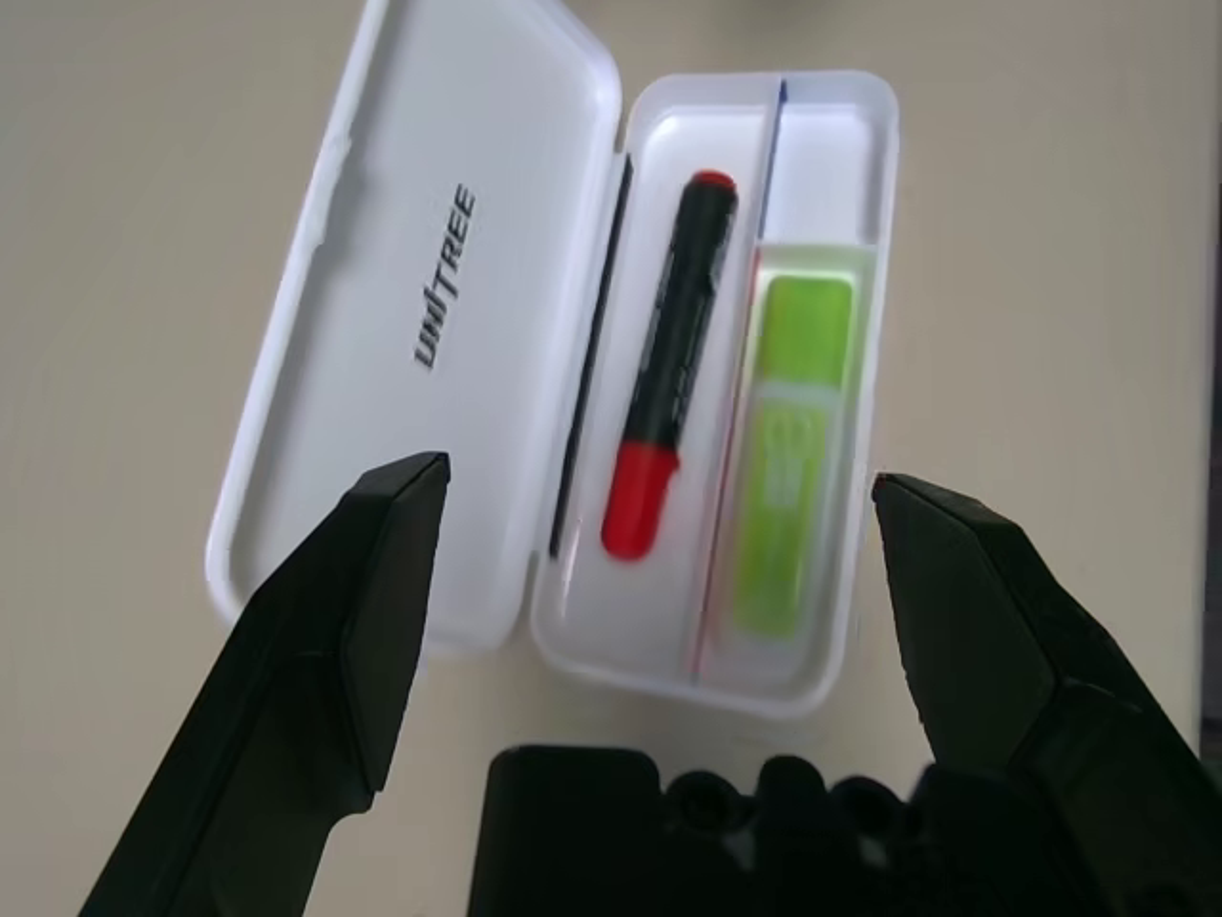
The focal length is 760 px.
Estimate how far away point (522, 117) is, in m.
0.222
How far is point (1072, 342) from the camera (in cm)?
20.5
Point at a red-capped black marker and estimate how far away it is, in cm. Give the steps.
Pixel: (646, 459)
Opposite edges: (623, 557), (719, 172)
Size in pixels = sqrt((719 - 623)^2 + (557 - 172)^2) = 397 px
Actual size ≈ 12.2 cm
Distance = focal length * actual size / size in pixels = 760 * 12.2 / 397 = 23.4 cm
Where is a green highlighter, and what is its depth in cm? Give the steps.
Pixel: (808, 310)
Opposite edges: (761, 635), (812, 277)
Size in pixels = sqrt((812 - 761)^2 + (635 - 277)^2) = 362 px
Actual size ≈ 10.5 cm
Distance = focal length * actual size / size in pixels = 760 * 10.5 / 362 = 22.0 cm
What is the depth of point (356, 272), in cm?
18.1
